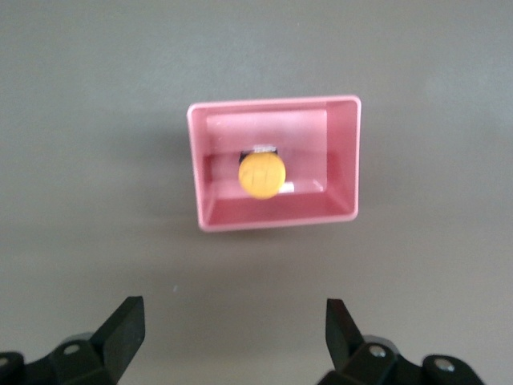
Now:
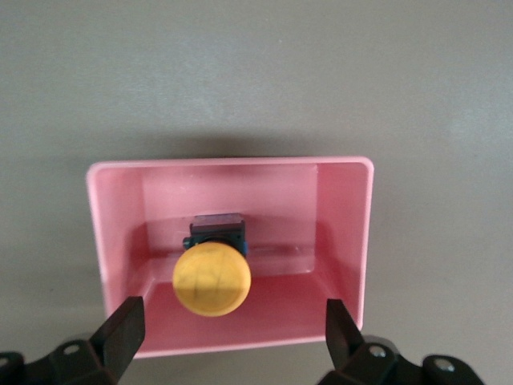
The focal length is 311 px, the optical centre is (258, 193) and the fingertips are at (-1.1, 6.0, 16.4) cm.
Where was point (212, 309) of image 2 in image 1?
[262, 191]
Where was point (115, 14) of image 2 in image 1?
[185, 11]
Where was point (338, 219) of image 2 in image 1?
[340, 144]
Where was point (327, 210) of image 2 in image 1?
[333, 139]
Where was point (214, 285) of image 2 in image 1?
[264, 175]
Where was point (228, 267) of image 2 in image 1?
[272, 164]
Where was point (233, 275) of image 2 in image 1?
[275, 169]
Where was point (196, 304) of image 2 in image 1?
[253, 188]
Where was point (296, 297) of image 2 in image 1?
[314, 202]
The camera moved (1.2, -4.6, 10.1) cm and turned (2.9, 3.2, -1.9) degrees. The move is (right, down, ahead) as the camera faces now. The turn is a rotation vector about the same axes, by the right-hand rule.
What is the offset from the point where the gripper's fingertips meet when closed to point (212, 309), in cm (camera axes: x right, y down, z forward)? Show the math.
In image 1: (262, 191)
Lens distortion: small
Without the rotation = (262, 191) rotated by (-2.9, -3.2, 1.9) degrees = (244, 207)
Parallax in y = 207 - 309 = -102 px
Pixels from centre = 207 - 193 = 14 px
Depth = (focal length * move down - pixels from centre * move ahead) / parallax = (311 * (-4.6) - 14 * 10.1) / (-102) = (-1430.6 - 141.4) / (-102) = -1572 / (-102) = 15.4 cm
Right of the camera = (x - centre x) * depth / focal length = (212 - 258) * 15.4 / 311 = -2.3 cm
Down from the camera = (y - centre y) * depth / focal length = (309 - 193) * 15.4 / 311 = 5.7 cm
Offset = (right, down, depth) - fingertips = (-2.3, 5.7, 15.4) - (-1.1, 6.0, 16.4) = (-1.2, -0.3, -1.0) cm
If I closed now, would that point be between the fingertips? yes
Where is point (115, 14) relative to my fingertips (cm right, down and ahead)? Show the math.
In image 1: (185, 11)
Lens distortion: small
Without the rotation = (185, 11) rotated by (-2.9, -3.2, 1.9) degrees = (175, 27)
Parallax in x = 175 - 115 = 60 px
Pixels from centre = 175 - 258 = -83 px
Depth = (focal length * move right - pixels from centre * move ahead) / parallax = (311 * 1.2 - (-83) * 10.1) / 60 = (373.2 - (-838.3)) / 60 = 1211.5 / 60 = 20.2 cm
Right of the camera ~ -9.4 cm
Down from the camera ~ -11.8 cm
Offset = (right, down, depth) - fingertips = (-9.4, -11.8, 20.2) - (-1.1, 6.0, 16.4) = (-8.3, -17.8, 3.8) cm
If I closed now, would that point be between the fingertips? no
